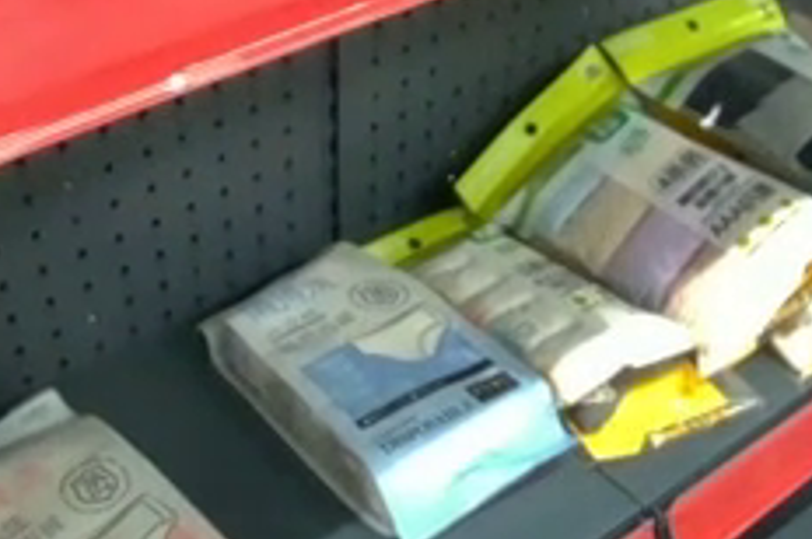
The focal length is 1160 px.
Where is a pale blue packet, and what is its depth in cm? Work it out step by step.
Pixel: (397, 397)
Opposite edges: (309, 463), (458, 315)
Size in pixels = sqrt((458 - 309)**2 + (463 - 315)**2) = 210 px
Real size ~ 12.8 cm
Distance from the camera = focal length * real size / size in pixels = 1160 * 12.8 / 210 = 70.7 cm
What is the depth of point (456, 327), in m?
0.70
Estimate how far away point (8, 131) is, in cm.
23.1
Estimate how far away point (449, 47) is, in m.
0.80
